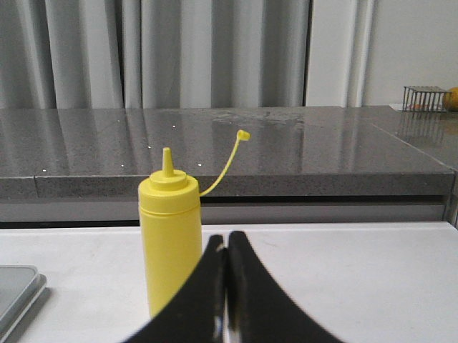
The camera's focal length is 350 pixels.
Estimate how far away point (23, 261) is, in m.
0.52
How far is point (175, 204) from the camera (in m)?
0.34
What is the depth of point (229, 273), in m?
0.09
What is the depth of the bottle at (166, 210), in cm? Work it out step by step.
True size ≈ 6.9 cm
Edge pixels: (139, 199), (200, 225)
Size in pixels = √((200 - 139)² + (225 - 199)²) = 66 px
Depth = focal length × true size / size in pixels = 350 × 6.9 / 66 = 36.6 cm
